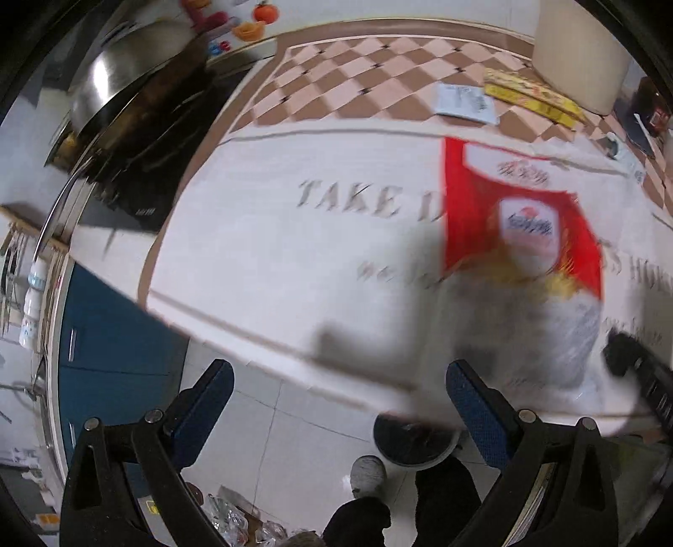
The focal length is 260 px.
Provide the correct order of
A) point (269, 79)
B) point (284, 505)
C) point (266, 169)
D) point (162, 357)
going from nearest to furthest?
1. point (266, 169)
2. point (269, 79)
3. point (284, 505)
4. point (162, 357)

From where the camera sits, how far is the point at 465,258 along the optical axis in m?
0.166

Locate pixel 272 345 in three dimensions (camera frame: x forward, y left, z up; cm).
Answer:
(18.7, 5.1, -4.4)

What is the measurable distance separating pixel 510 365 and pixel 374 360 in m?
0.095

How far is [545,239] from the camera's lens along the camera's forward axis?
0.151m

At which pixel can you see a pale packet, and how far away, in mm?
(462, 103), 206 mm

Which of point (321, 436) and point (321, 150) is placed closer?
point (321, 150)

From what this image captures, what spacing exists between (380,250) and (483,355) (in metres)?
0.104

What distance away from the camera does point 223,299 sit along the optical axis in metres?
0.210

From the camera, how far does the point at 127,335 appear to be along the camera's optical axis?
74.9cm

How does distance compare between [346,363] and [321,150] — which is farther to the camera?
[321,150]

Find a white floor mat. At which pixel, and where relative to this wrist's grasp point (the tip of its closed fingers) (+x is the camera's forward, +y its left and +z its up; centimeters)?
(294, 261), offset (7.0, 3.5, 5.5)

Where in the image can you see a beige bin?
[576,50]

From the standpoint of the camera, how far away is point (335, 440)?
0.829m

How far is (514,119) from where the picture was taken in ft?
0.605

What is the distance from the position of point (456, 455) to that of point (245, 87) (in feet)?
3.812

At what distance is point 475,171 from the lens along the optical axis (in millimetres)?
181

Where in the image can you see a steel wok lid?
(121, 79)

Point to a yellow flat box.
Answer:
(530, 94)

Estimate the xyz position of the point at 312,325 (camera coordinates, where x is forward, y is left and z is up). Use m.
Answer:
(0.183, 0.019, -0.027)

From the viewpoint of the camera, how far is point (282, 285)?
0.649 feet

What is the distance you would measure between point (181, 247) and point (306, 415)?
2.736 ft
